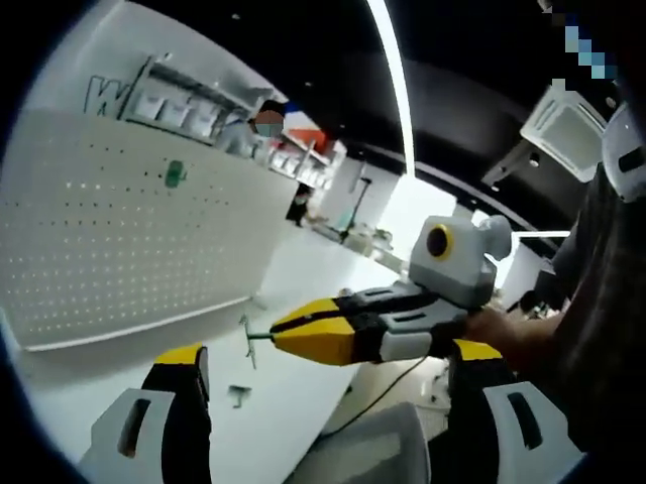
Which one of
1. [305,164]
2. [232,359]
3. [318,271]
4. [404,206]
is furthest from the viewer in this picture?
[404,206]

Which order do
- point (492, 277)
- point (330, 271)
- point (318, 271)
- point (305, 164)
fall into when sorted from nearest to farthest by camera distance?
point (492, 277) → point (318, 271) → point (330, 271) → point (305, 164)

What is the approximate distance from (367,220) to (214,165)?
16.693 feet

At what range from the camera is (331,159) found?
4620 mm

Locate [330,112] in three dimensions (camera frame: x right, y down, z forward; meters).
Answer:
(0.089, -2.473, 3.408)

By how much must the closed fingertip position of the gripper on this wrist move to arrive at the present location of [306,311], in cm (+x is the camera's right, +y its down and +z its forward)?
(-1.1, -0.6, 1.7)

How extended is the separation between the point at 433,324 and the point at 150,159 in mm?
375

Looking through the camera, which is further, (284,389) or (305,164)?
(305,164)

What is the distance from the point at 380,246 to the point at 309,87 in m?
2.91

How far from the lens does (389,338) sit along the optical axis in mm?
115

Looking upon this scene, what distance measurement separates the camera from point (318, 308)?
5.73 inches

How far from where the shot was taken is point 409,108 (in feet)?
7.51

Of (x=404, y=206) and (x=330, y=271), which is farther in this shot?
(x=404, y=206)

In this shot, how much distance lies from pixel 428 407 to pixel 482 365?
1880 millimetres

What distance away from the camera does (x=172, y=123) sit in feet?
4.66

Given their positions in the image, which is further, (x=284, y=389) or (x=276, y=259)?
(x=276, y=259)

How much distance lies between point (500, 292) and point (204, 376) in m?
5.05

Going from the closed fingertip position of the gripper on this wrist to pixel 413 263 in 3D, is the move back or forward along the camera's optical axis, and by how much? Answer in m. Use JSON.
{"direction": "forward", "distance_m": 0.058}

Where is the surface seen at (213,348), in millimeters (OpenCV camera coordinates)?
(-236, 215, 370)

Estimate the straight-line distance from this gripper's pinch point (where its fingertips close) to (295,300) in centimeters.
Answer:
62.5

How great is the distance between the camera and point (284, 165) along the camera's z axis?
128.26 inches

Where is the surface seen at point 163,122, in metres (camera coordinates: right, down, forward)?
(-1.544, -1.177, 1.332)

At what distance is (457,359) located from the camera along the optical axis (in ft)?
0.26

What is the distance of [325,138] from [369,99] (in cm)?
183.4

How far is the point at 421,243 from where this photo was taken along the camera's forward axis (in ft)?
0.56

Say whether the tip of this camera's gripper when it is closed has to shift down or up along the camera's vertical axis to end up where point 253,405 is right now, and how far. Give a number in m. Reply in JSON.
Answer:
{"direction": "down", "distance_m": 0.232}

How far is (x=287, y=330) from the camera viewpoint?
0.424 feet
